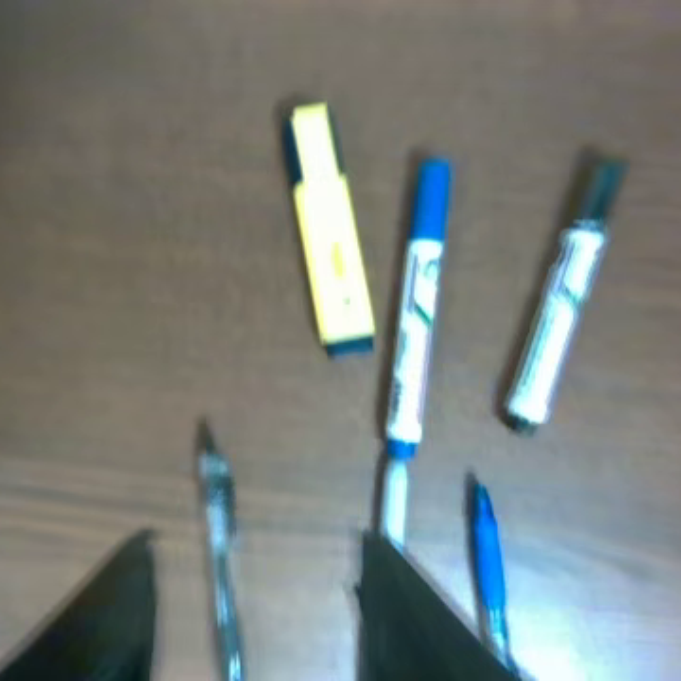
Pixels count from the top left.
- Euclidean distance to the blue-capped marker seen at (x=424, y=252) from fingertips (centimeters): 22.0
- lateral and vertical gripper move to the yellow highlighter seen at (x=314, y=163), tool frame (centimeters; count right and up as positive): [2.4, 2.6]
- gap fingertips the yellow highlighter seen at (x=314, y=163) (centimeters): 22.7
